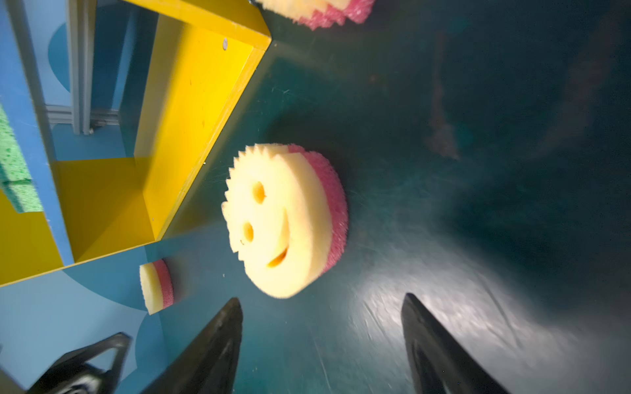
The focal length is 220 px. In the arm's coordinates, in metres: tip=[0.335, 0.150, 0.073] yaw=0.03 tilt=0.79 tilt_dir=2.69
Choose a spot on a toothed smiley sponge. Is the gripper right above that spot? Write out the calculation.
Toothed smiley sponge: at (283, 208)
Where the gripper would land: (380, 253)
Offset right in the image ~ -0.045 m
Offset up in the image ~ 0.027 m
Image right, in the arm's axes = (cos(yaw), sin(yaw)) = (cos(0.03), sin(0.03)) = (1.000, 0.030)
Image up, in the arm's axes = (-sin(yaw), cos(yaw)) = (-0.030, 1.000)
Move = offset right * image right + offset up * image up = -0.045 * (1.000, 0.030) + 0.027 * (-0.030, 1.000) = (-0.046, 0.026) m
Goal = tip + move = (0.335, 0.150) + (-0.046, 0.026) = (0.289, 0.176) m
Distance to move = sqrt((-0.046)**2 + 0.026**2) = 0.053 m
Lined up (within 0.02 m)? 0.053 >= 0.02, so no
